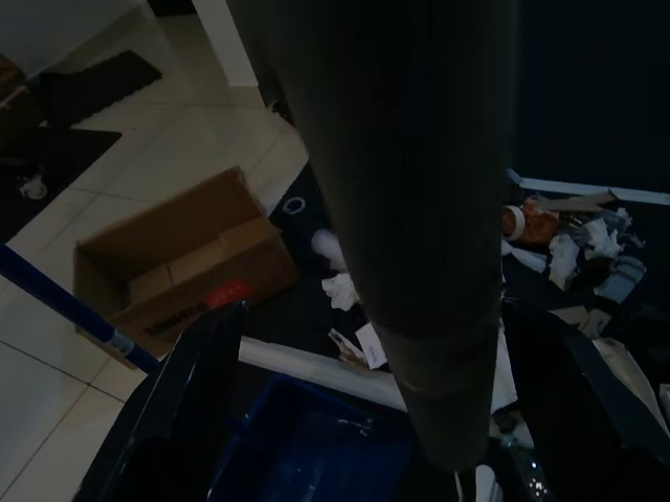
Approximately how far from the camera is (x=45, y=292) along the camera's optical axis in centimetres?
41.1

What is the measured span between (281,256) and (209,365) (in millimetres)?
925

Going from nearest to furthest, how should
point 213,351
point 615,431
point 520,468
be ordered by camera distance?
point 615,431 < point 213,351 < point 520,468

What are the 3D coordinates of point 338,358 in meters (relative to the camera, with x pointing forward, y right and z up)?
(0.948, 0.013, -0.242)

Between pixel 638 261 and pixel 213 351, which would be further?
pixel 638 261

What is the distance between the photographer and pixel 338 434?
845 mm

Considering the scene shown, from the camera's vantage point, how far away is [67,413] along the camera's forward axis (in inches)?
40.47

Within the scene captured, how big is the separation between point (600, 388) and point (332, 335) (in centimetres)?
91.3

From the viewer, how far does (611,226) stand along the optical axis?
0.942 m

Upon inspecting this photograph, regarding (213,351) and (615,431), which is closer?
(615,431)

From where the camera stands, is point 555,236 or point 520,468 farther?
point 555,236

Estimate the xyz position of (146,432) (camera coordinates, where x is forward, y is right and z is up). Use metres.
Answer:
(0.065, -0.028, -0.028)

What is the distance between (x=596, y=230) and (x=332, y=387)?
664 mm

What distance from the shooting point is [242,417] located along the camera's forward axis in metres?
0.909

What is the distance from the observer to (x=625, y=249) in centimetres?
93.1

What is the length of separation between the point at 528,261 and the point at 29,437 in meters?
1.215

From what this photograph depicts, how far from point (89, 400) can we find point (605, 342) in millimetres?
1128

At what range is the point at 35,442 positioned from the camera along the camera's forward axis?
39.27 inches

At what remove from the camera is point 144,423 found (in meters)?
0.067

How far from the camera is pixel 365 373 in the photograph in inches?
35.87

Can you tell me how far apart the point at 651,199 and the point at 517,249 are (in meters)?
0.341

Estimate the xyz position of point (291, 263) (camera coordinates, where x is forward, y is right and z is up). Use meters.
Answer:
(1.038, -0.099, -0.036)

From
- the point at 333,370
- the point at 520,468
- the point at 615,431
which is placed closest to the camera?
the point at 615,431
